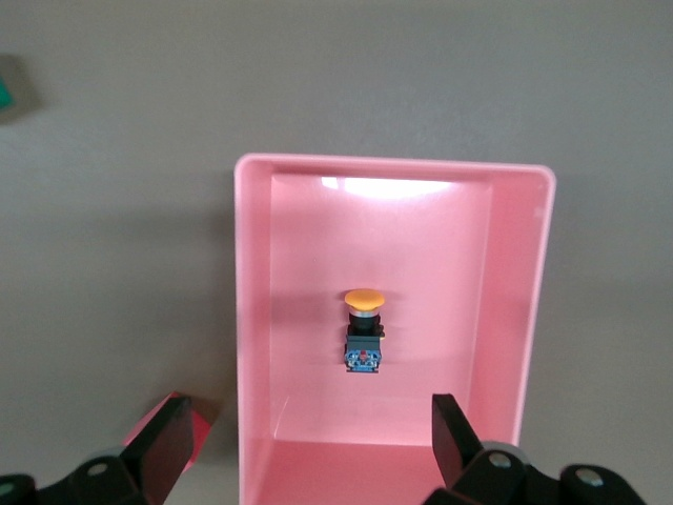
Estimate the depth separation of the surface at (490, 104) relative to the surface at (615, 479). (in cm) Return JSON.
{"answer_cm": 29.2}
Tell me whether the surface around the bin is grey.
Yes, the surface around the bin is grey.
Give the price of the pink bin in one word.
Unknown
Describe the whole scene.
A pink rectangular bin sits on a plain grey surface, with a small part inside it that has a round orange-yellow top, a dark middle and a blue section at the other end. Two black gripper fingers reach in from the bottom of the view, and a reddish-pink object is partly visible behind the left one. A bit of something green shows at the left edge.
